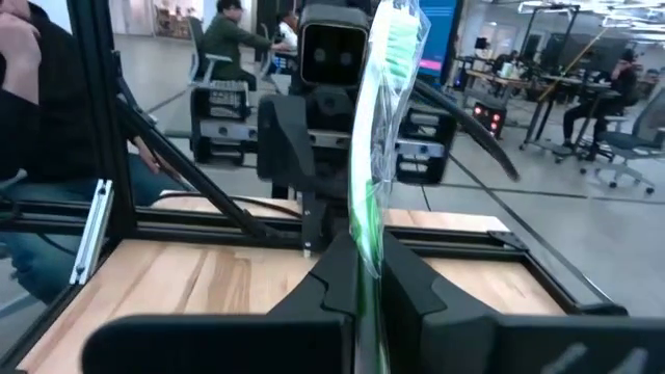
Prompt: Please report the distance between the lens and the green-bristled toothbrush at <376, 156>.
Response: That's 4.0 inches.

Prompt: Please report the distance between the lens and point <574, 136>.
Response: That's 179.8 inches.

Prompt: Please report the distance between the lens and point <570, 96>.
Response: That's 173.0 inches.

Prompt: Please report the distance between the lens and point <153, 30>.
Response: That's 175.9 inches.

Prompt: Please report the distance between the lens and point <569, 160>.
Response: That's 178.7 inches.

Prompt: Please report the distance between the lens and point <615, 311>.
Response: That's 19.8 inches.

